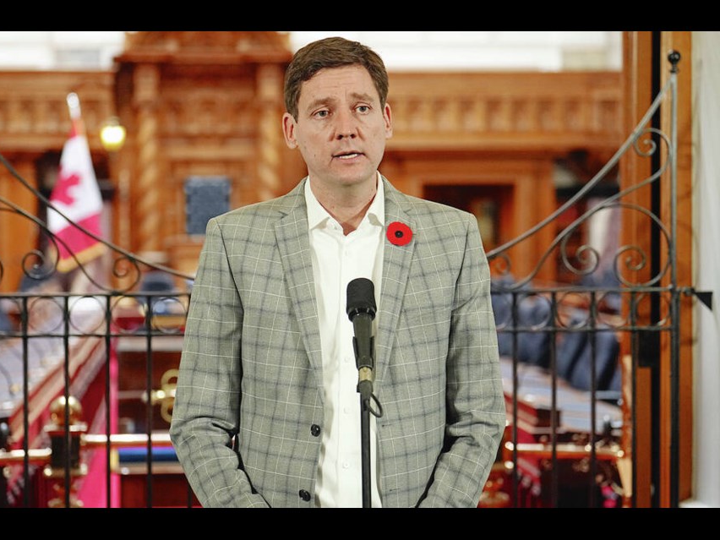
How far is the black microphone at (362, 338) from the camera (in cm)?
225.4
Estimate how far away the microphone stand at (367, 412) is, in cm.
222.7
